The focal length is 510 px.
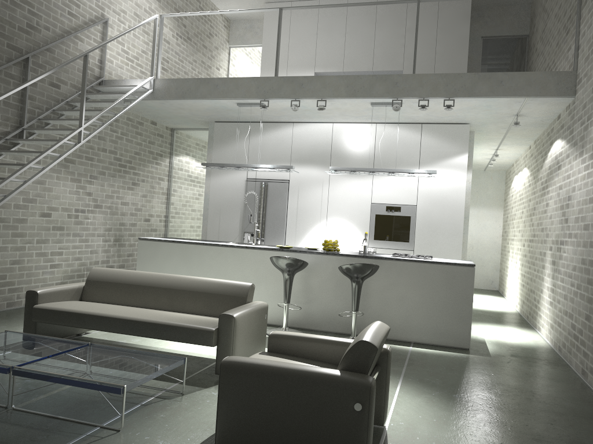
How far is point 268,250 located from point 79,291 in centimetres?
231

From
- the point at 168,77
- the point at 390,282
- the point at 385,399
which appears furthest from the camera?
the point at 168,77

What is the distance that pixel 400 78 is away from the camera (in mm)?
6525

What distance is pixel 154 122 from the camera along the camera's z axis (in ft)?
30.4

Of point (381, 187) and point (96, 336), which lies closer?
point (96, 336)

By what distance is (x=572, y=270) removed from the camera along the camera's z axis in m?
5.59

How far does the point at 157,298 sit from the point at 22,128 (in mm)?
3085

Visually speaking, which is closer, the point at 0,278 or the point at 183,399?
the point at 183,399

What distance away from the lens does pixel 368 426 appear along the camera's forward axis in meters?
2.54

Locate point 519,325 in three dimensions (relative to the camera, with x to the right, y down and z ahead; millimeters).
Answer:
(3394, 1571, 7806)

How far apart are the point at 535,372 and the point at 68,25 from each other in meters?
7.20

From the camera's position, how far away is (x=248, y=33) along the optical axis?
1192 centimetres

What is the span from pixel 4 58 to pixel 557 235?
7.09 metres

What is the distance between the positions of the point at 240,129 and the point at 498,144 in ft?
15.3

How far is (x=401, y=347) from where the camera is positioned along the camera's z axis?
18.9 feet

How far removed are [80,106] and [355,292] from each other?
12.9 feet

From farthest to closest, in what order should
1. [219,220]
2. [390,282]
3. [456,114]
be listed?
[219,220] > [456,114] > [390,282]

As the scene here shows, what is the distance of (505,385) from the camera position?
4.53 metres

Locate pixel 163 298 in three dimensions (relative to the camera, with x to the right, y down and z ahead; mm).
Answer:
(-1292, 740, 4994)

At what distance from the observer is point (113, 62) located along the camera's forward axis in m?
8.05

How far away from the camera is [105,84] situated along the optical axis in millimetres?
7761

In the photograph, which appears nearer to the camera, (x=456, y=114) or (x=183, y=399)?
(x=183, y=399)

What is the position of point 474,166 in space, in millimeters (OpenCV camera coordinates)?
(4277, -1342, 12336)
